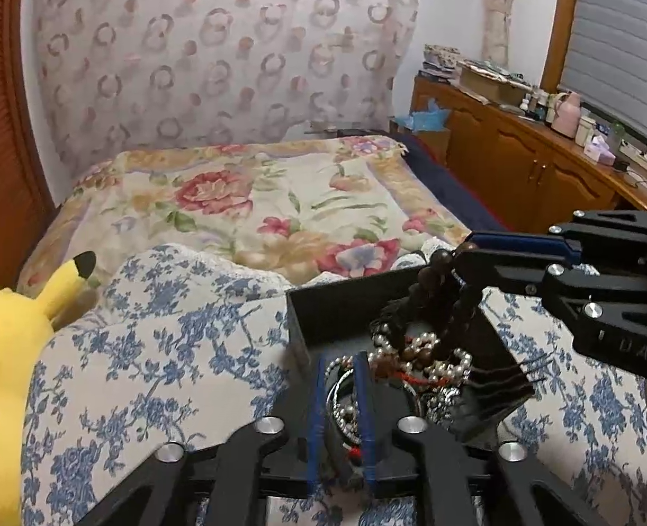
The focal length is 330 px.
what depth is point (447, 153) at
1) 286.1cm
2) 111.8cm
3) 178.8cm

3

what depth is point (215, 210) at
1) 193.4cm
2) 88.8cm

2

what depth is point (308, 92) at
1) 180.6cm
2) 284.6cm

1

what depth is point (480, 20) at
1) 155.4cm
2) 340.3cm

1

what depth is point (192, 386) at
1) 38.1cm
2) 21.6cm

2

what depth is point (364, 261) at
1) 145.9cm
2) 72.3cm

2

